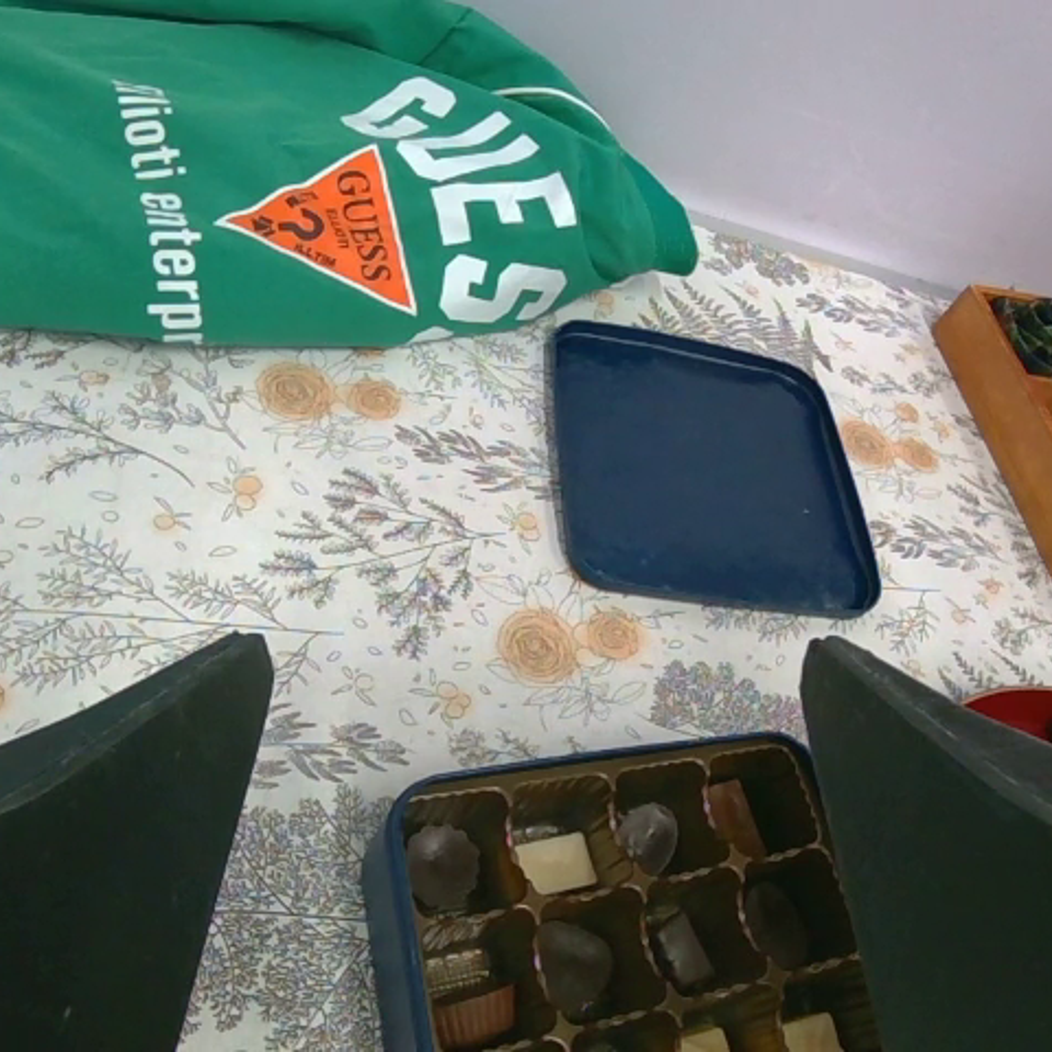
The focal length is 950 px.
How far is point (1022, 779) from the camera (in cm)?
8.9
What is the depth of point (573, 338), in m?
0.57
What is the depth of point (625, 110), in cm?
64.3
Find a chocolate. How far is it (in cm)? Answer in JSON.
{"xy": [446, 855], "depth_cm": 35.7}
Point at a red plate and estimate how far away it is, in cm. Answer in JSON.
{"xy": [1033, 706], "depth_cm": 50.5}
